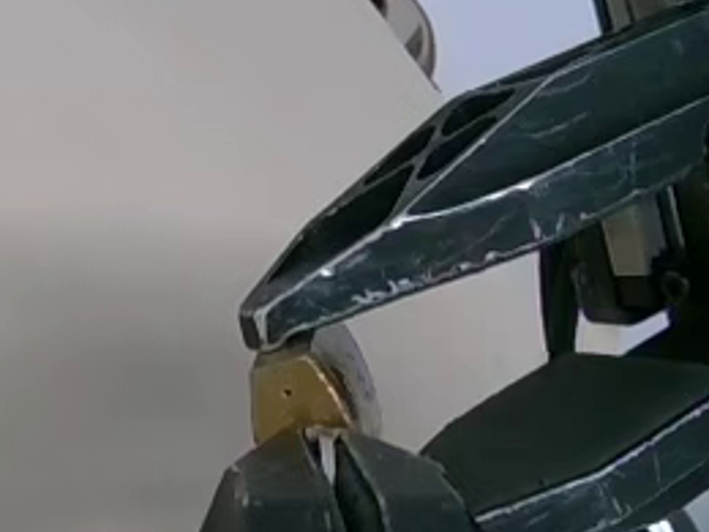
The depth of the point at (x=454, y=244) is 0.105 m.
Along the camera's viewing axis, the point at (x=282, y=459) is 0.089 m out.
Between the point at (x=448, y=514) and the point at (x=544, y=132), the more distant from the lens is the point at (x=544, y=132).
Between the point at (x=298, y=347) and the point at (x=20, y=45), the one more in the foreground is the point at (x=298, y=347).
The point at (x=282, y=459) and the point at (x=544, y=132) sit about 0.042 m from each other.
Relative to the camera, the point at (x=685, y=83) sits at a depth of 0.115 m.
